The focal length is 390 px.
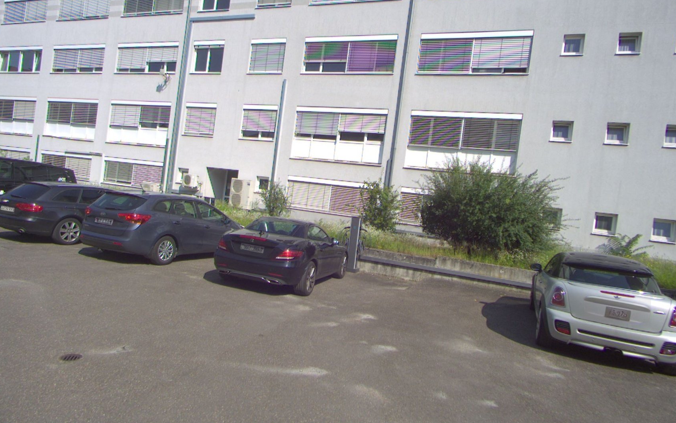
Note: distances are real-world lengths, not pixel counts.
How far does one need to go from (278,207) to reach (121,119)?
536 inches

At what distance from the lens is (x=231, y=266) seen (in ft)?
22.6

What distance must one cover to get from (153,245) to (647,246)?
1527 centimetres

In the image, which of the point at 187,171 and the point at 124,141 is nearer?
the point at 187,171

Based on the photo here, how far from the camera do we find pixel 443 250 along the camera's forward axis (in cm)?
1079

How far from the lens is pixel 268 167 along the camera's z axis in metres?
18.4

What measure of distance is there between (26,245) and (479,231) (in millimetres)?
10927

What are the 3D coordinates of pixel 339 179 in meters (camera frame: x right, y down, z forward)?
(0.09, -1.33, 17.20)

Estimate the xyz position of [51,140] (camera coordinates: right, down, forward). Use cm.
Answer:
(-1717, -408, 2326)

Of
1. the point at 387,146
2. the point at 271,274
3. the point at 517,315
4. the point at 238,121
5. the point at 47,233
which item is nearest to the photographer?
the point at 271,274

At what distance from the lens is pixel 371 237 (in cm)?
1122

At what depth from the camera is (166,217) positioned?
8.22 m

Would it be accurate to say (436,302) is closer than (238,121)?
Yes

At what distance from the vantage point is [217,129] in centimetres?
1940

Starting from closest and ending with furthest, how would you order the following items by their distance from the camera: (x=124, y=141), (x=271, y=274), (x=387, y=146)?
(x=271, y=274) < (x=387, y=146) < (x=124, y=141)

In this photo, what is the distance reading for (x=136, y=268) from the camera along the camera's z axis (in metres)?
7.65

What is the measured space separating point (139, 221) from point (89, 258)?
4.77 ft

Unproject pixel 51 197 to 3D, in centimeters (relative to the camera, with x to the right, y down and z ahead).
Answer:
(-661, -32, 892)

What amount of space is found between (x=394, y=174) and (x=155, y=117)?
13828 millimetres

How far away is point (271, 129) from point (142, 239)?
11706 millimetres

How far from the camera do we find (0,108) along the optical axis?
25.9 m

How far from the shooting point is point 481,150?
15.5m

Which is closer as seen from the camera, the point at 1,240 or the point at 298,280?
the point at 298,280
